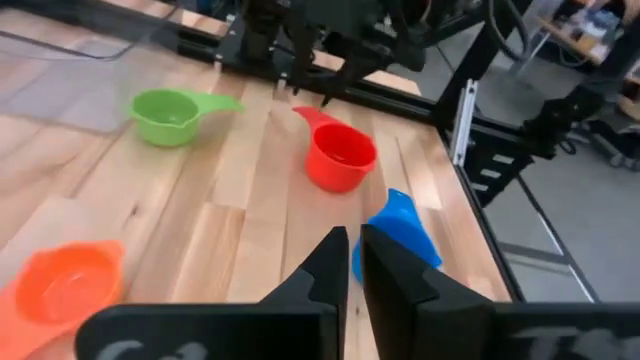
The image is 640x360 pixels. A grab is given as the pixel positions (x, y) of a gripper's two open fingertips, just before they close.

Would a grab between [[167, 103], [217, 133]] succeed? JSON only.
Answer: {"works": true}

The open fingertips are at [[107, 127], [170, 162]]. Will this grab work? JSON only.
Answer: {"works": false, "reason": "slips"}

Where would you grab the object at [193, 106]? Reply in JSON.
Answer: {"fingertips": [[128, 118], [205, 137]]}

